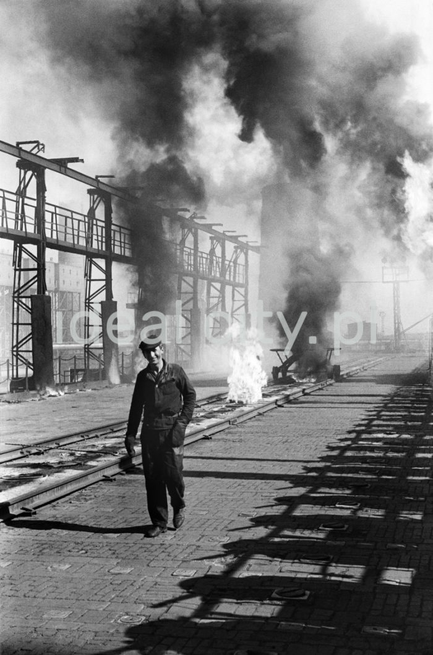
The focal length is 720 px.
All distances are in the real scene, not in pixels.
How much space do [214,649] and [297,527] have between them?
288cm

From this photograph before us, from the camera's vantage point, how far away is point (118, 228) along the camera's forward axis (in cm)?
3522

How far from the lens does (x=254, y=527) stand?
6.89 meters

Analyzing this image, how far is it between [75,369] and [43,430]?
1441 centimetres

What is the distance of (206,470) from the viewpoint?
10.2 meters

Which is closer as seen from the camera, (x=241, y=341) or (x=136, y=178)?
(x=241, y=341)

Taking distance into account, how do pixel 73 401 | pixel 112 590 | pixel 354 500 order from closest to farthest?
pixel 112 590, pixel 354 500, pixel 73 401

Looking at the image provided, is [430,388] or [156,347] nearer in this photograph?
[156,347]

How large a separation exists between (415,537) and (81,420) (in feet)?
39.4

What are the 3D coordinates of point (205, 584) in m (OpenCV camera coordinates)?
(-0.08, 1.88, 5.24)

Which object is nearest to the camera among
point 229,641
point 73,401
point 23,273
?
point 229,641

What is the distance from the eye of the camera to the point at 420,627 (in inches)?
171

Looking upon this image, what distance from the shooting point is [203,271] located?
42938 mm

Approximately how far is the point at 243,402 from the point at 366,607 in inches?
629

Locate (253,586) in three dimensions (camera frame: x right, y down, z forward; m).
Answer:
(0.27, 1.87, 5.17)

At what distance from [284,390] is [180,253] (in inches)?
570

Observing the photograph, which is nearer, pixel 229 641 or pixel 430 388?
pixel 229 641

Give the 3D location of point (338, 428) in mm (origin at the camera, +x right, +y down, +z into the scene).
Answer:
(2513, 2074, 14719)

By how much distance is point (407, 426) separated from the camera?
1497cm

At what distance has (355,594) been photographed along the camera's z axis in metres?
4.97

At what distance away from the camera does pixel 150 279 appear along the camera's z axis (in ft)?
114

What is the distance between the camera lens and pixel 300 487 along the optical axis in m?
8.84

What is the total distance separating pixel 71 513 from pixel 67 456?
403 centimetres
